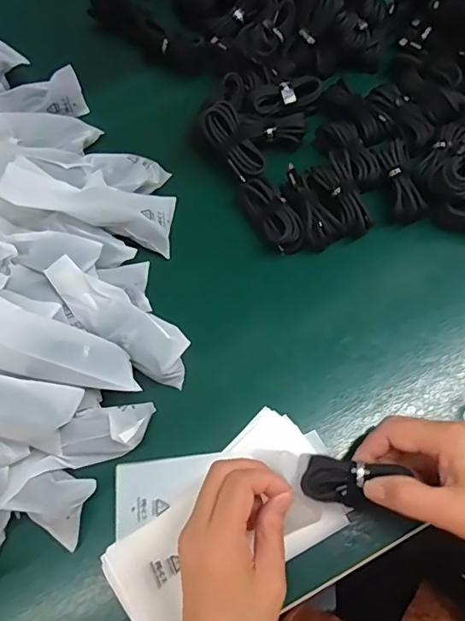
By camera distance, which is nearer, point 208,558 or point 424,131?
point 208,558

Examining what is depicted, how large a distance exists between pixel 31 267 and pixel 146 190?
129 millimetres

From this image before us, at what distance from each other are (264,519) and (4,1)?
757 mm

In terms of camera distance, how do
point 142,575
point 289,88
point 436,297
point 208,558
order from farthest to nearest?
point 289,88, point 436,297, point 142,575, point 208,558

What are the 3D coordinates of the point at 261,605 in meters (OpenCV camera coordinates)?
(0.017, 0.172, 0.285)

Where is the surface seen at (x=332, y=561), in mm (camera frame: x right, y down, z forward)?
(76, 191, 370)

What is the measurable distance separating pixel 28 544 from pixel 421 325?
1.204ft

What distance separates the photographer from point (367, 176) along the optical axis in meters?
0.444

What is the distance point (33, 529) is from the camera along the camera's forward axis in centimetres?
38.3

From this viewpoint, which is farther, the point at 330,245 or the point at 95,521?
the point at 330,245

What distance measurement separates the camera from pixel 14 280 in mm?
398

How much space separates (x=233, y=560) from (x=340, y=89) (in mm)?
425

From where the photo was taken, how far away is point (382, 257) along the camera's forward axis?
17.32 inches

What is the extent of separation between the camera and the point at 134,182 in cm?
45.1

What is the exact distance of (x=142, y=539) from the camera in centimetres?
36.3

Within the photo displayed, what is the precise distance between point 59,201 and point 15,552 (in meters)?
0.286

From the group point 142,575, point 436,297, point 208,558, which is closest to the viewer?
point 208,558

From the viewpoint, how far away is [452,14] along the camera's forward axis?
0.471m

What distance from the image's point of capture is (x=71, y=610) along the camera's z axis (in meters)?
0.367

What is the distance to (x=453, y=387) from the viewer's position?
1.311 ft

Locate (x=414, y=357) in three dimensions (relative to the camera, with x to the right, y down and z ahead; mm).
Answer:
(154, 39, 412)

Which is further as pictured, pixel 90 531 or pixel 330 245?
pixel 330 245

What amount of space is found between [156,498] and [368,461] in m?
0.161
